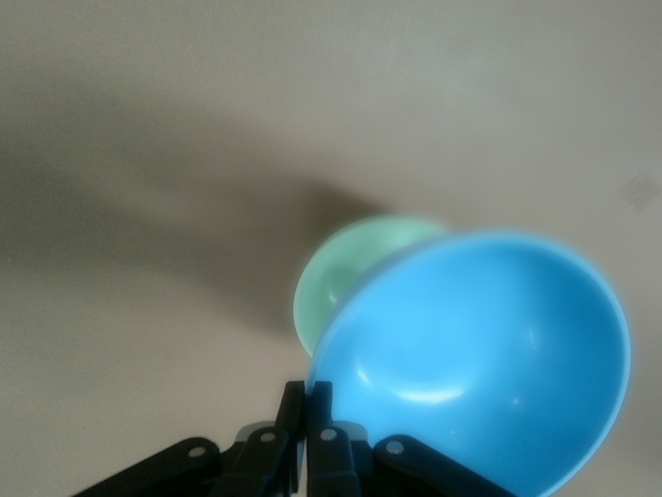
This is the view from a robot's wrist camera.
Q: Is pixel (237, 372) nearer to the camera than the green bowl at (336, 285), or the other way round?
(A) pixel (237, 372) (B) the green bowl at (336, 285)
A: B
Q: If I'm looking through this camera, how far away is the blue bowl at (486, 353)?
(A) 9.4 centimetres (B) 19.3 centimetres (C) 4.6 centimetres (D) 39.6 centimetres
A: B
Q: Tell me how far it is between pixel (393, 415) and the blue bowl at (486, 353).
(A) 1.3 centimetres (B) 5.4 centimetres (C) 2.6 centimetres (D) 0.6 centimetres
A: B
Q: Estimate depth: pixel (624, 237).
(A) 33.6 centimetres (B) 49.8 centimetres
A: A
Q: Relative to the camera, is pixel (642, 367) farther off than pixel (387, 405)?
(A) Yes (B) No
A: A
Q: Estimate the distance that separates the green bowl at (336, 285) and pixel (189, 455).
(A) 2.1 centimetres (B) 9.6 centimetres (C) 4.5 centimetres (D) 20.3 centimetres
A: D
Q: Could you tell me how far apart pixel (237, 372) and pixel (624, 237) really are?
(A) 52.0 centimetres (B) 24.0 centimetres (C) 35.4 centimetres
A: C
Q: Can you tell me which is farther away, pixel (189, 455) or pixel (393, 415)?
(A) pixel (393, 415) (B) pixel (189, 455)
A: A
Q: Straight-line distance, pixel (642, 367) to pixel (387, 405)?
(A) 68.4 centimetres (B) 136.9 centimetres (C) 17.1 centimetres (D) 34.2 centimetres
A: D
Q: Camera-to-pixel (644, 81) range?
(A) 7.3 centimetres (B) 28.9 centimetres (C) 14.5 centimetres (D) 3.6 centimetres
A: B
